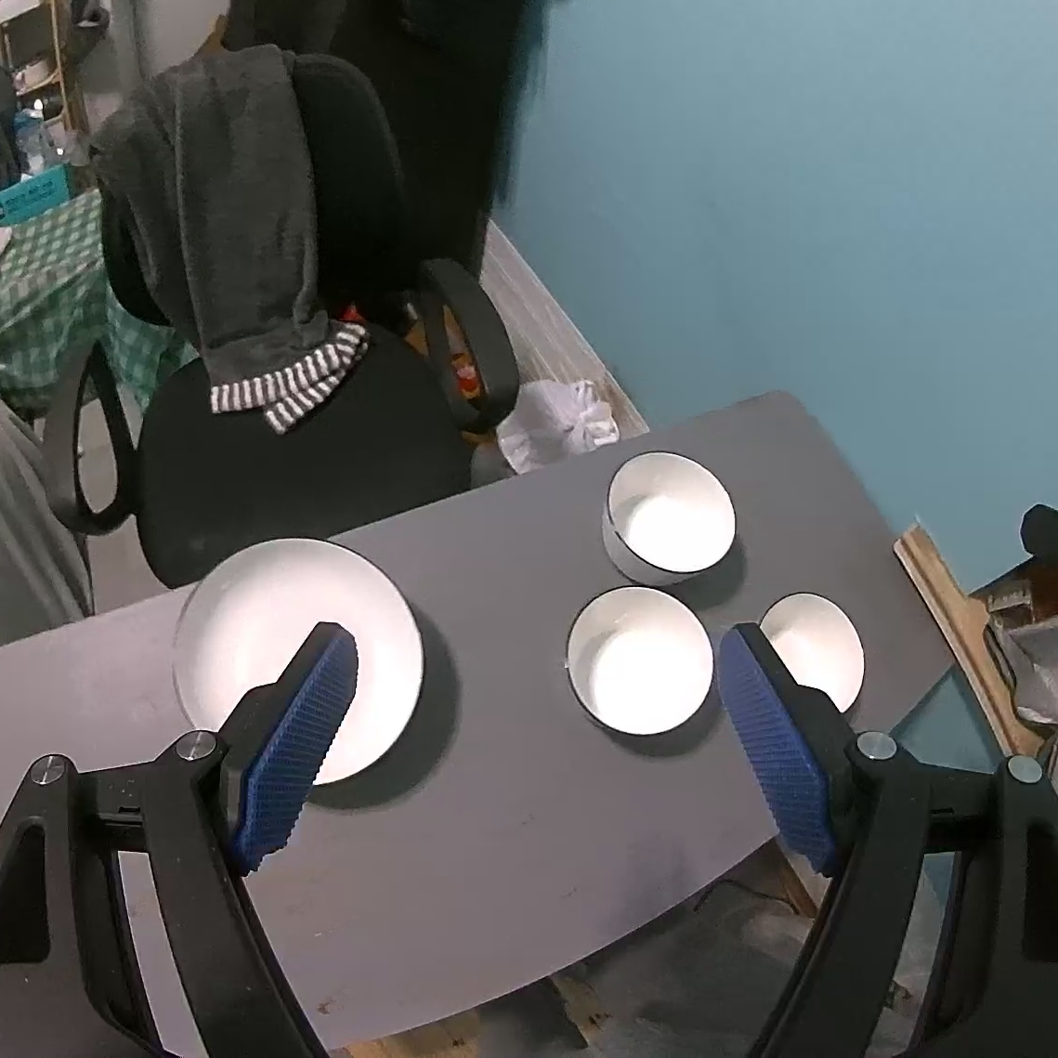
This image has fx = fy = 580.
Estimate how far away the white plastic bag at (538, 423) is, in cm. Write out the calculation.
True size ≈ 18.5 cm
Opposite edges: (498, 437), (605, 401)
Apparent size = √((605 - 498)² + (437 - 401)²) = 113 px
Distance = focal length · true size / apparent size = 580 · 18.5 / 113 = 95.0 cm
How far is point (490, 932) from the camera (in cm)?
31.1
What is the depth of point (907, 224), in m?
0.41
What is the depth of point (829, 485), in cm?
55.9
